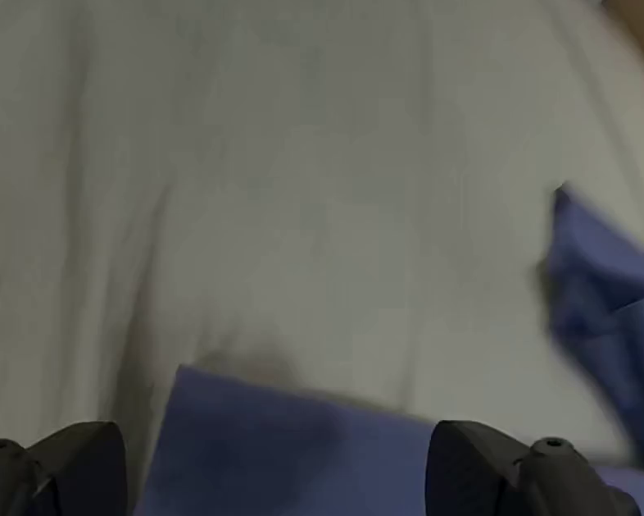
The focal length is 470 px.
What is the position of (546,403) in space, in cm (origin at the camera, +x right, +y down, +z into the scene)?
(10.2, 6.6, 19.1)

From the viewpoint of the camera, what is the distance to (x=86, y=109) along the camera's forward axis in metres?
0.183

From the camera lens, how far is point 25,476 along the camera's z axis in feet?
0.220

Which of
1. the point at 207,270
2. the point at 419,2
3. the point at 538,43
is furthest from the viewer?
the point at 538,43

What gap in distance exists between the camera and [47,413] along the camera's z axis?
0.399 feet

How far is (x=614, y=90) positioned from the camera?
0.451 m

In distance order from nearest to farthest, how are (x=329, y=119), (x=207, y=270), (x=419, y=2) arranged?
(x=207, y=270) < (x=329, y=119) < (x=419, y=2)

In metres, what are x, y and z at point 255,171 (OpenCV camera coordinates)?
(-0.029, -0.038, 0.198)

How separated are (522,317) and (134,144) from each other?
194 mm

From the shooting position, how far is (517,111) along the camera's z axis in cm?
31.6

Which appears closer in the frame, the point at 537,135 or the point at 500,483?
the point at 500,483

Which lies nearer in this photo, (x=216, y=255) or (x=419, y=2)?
(x=216, y=255)

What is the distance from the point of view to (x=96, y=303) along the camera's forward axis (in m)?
0.145

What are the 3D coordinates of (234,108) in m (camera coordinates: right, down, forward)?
(-0.041, -0.072, 0.214)

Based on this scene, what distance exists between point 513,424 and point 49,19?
1.004ft

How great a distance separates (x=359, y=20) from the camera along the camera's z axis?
303 millimetres

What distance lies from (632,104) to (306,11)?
411mm

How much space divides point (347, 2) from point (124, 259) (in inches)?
10.34

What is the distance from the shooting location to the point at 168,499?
0.391ft

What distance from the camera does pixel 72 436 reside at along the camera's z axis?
0.307 feet

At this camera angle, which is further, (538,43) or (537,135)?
(538,43)

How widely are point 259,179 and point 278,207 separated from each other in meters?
0.016

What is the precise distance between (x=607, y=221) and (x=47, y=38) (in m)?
0.359
